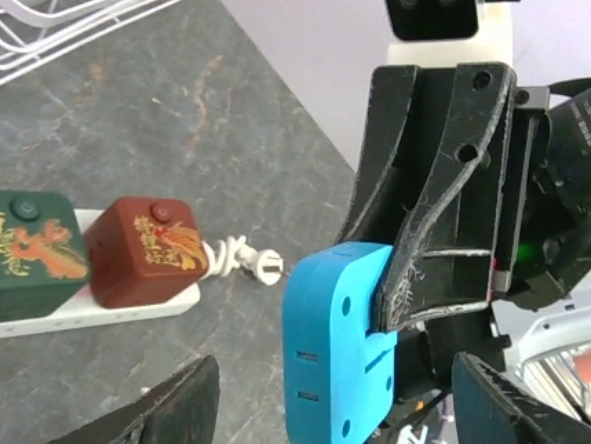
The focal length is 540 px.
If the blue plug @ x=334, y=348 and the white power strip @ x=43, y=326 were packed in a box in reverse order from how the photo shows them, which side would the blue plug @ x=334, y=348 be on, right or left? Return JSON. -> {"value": "left"}
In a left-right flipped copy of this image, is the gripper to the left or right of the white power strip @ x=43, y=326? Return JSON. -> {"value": "left"}
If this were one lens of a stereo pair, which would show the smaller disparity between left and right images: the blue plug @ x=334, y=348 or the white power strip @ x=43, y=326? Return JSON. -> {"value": "the white power strip"}
